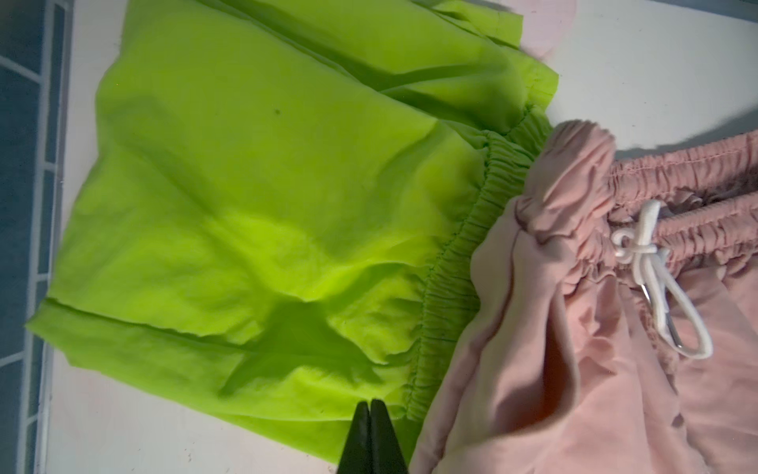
Centering the claw on the lime-green shorts at (x=246, y=205) means moving it 2.8 in to the left and 1.7 in up.
The forward distance from the fingertips along the gripper's pointing direction to the lime-green shorts at (x=246, y=205) is 3.5 in.
